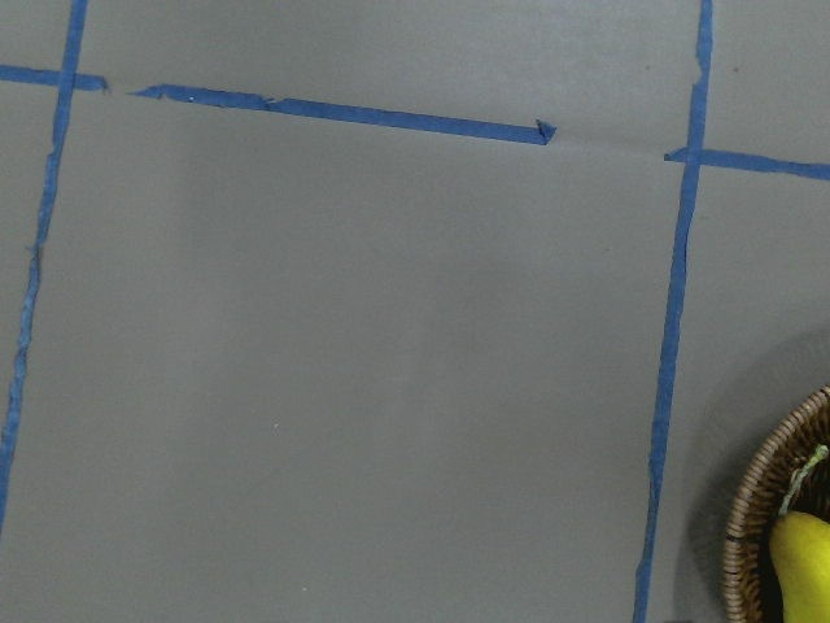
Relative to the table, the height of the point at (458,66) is 0.0 cm.
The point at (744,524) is 4.4 cm above the table.
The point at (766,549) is 2.1 cm above the table.
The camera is 37.0 cm above the table.
